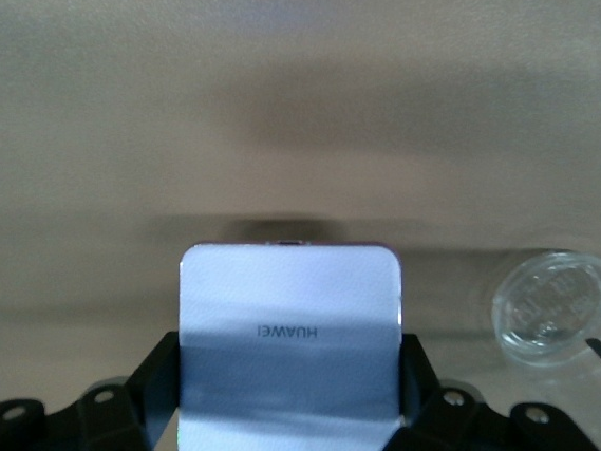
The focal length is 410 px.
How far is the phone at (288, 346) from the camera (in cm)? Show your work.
Real span: about 7.2 cm
Opposite edges: (180, 346), (398, 348)
Span in pixels = sqrt((398 - 180)^2 + (348 - 346)^2) = 218 px
Distance from the camera = focal length * real span / span in pixels = 410 * 7.2 / 218 = 13.5 cm
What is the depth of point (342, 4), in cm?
14.4
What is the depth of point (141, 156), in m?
0.158
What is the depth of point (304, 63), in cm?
15.0
